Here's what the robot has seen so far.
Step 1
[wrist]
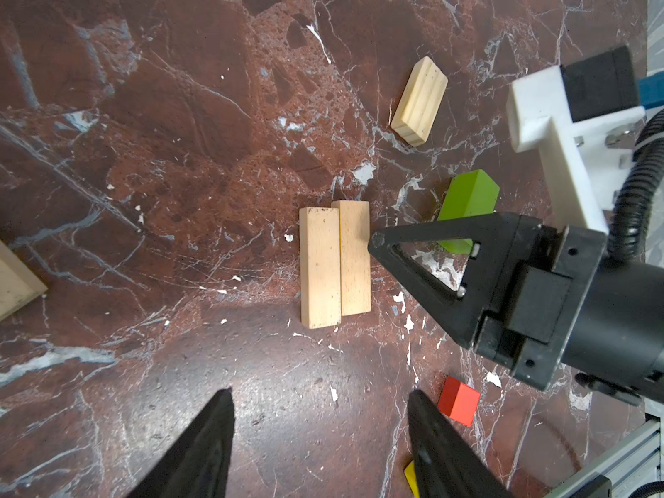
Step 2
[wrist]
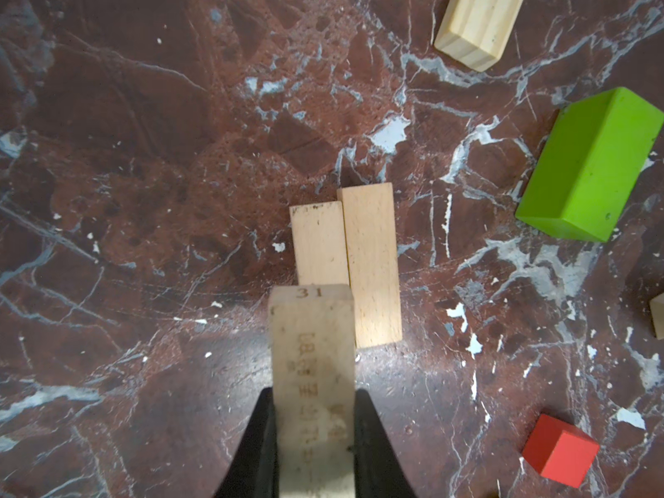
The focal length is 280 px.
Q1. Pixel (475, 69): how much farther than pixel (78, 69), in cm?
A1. 2.7 centimetres

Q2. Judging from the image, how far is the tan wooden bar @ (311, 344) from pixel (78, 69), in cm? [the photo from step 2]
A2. 15.0 centimetres

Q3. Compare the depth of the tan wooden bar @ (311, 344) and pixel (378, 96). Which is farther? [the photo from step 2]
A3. pixel (378, 96)

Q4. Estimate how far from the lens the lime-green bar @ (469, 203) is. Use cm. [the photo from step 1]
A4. 23.4 centimetres

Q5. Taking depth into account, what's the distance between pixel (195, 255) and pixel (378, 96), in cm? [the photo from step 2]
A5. 11.8 centimetres

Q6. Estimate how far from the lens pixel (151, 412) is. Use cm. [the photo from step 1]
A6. 15.4 centimetres

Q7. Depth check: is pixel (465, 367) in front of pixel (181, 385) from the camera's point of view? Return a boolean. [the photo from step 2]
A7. false

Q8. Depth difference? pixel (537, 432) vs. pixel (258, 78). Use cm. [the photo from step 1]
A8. 15.5 centimetres

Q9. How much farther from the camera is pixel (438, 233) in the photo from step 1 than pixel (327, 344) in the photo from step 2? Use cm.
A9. 8.0 centimetres

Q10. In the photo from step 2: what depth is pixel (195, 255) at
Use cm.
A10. 13.7 centimetres

